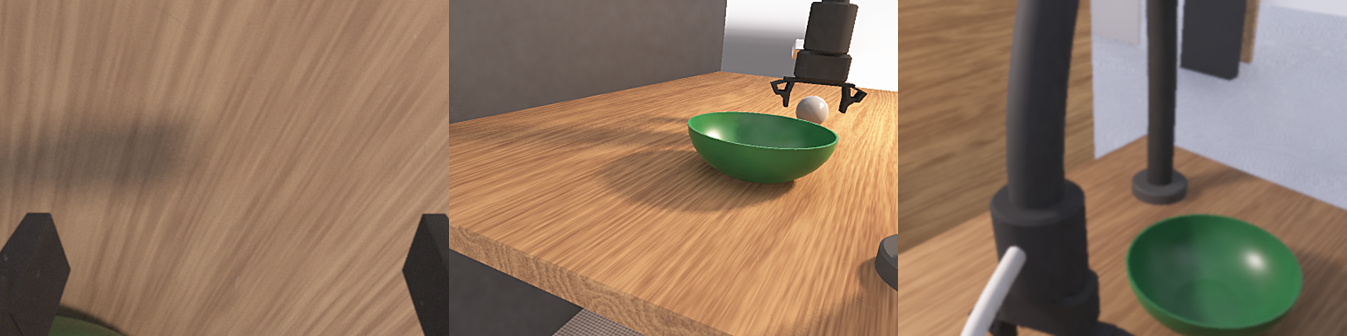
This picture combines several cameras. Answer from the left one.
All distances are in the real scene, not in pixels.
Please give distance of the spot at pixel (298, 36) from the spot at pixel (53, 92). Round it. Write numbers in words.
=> nine centimetres
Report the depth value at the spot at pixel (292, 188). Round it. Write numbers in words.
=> nineteen centimetres
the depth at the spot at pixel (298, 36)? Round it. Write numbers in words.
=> fifteen centimetres
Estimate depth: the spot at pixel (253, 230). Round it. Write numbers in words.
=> twenty centimetres
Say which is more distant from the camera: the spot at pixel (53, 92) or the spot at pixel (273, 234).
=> the spot at pixel (273, 234)
